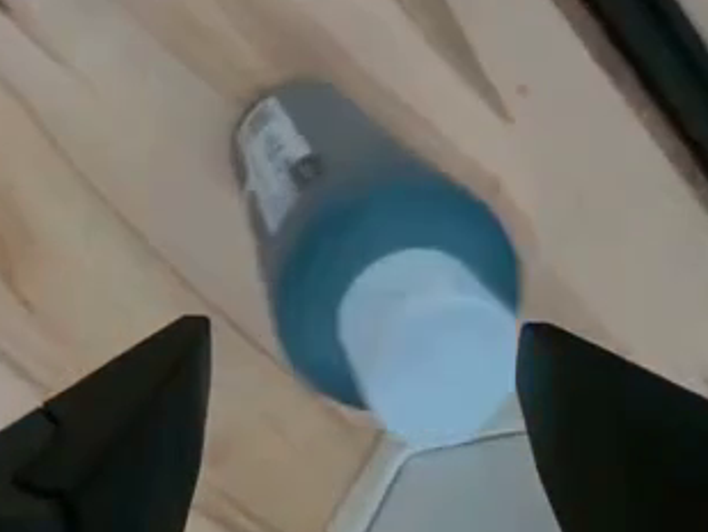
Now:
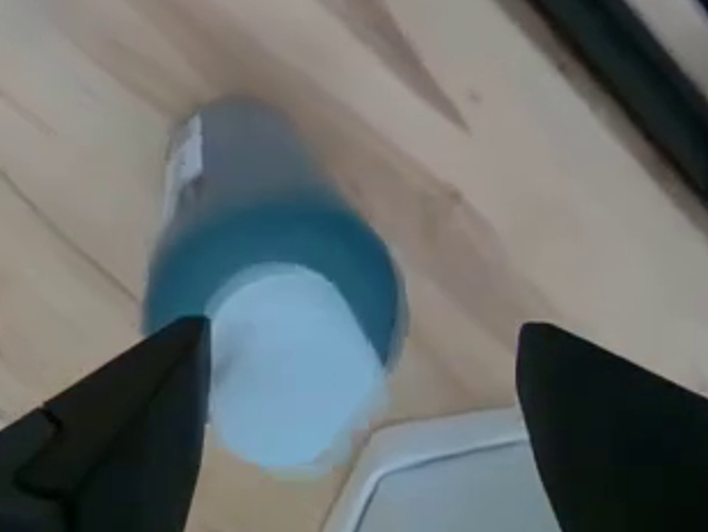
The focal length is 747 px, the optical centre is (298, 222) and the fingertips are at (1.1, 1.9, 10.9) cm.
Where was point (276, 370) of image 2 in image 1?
[419, 348]
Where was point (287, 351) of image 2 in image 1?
[428, 331]
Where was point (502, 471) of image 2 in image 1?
[523, 458]
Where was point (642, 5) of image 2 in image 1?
[694, 11]
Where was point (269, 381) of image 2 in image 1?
[413, 359]
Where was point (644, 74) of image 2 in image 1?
[689, 78]
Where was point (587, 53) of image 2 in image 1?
[636, 56]
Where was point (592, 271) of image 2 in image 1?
[619, 268]
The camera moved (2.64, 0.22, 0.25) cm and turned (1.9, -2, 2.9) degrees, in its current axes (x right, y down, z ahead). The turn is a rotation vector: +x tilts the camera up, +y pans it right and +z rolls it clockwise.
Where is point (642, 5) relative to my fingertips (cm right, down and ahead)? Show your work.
Same point in image 1: (694, 11)
Lens distortion: small
Without the rotation = (694, 11) rotated by (-1.9, 2, -2.9) degrees = (713, 13)
Shift in x = 713 - 642 = 71 px
Pixels from centre = 713 - 298 = 415 px
Depth = (focal length * move right - pixels from centre * move ahead) / shift = (747 * 2.64 - 415 * 0.25) / 71 = (1972.08 - 103.75) / 71 = 1868.33 / 71 = 26.3 cm
Right of the camera = (x - centre x) * depth / focal length = (642 - 298) * 26.3 / 747 = 12.1 cm
Down from the camera = (y - centre y) * depth / focal length = (5 - 222) * 26.3 / 747 = -7.6 cm
From the fingertips = (right, down, depth) - fingertips = (12.1, -7.6, 26.3) - (1.1, 1.9, 10.9) = (11.0, -9.5, 15.4) cm
Would the fingertips close on that exact spot? no
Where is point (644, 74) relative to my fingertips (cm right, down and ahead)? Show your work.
Same point in image 1: (689, 78)
Lens distortion: small
Without the rotation = (689, 78) rotated by (-1.9, 2, -2.9) degrees = (713, 81)
Shift in x = 713 - 644 = 69 px
Pixels from centre = 713 - 298 = 415 px
Depth = (focal length * move right - pixels from centre * move ahead) / shift = (747 * 2.64 - 415 * 0.25) / 69 = (1972.08 - 103.75) / 69 = 1868.33 / 69 = 27.1 cm
Right of the camera ≈ 12.7 cm
Down from the camera ≈ -5.4 cm
From the fingertips = (right, down, depth) - fingertips = (12.7, -5.4, 27.1) - (1.1, 1.9, 10.9) = (11.6, -7.3, 16.2) cm
Would the fingertips close on that exact spot? no
